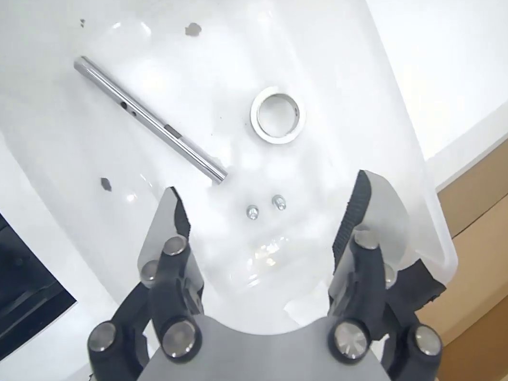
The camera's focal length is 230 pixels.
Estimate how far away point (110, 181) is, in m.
0.211
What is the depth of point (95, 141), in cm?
20.6
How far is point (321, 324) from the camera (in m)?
0.061
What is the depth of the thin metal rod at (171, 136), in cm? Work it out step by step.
Real span ≈ 16.1 cm
Edges: (76, 59), (224, 179)
Span in pixels = sqrt((224 - 76)^2 + (179 - 59)^2) = 191 px
Depth = focal length * real span / span in pixels = 230 * 16.1 / 191 = 19.4 cm
